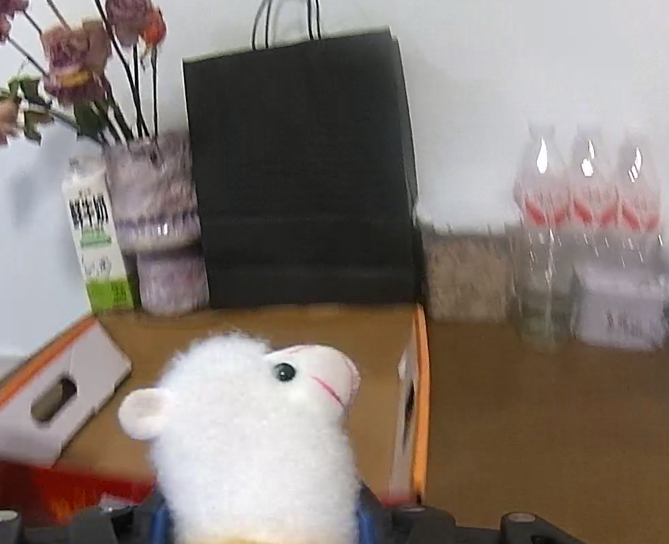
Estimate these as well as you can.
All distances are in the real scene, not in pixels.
A straight line from the point at 631,130 to the point at 398,532 would be 608mm long.
Along the camera's viewing axis, the point at 150,247 is 618mm out.
Straight-line distance, the point at 601,82 to the point at 150,247: 608mm.
Looking at the point at 22,214 and the point at 398,532, the one further back is the point at 22,214.
The z-distance from the camera to the point at 460,182 is 627mm.
The point at 539,292 has a depth from the camera of 516mm.
